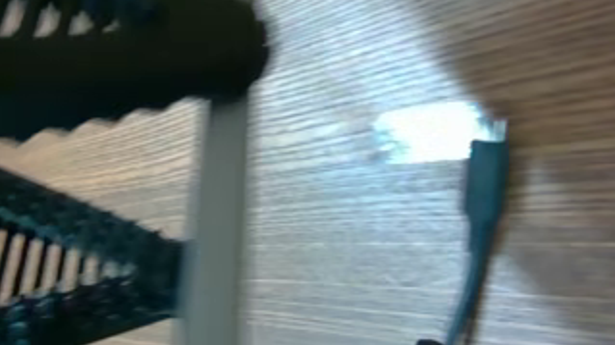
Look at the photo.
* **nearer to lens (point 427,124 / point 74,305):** point 74,305
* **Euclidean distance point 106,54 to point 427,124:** 15.2cm
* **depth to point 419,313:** 21.9cm
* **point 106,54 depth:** 7.8cm
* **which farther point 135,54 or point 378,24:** point 378,24
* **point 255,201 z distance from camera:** 27.4cm
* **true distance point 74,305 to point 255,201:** 14.8cm
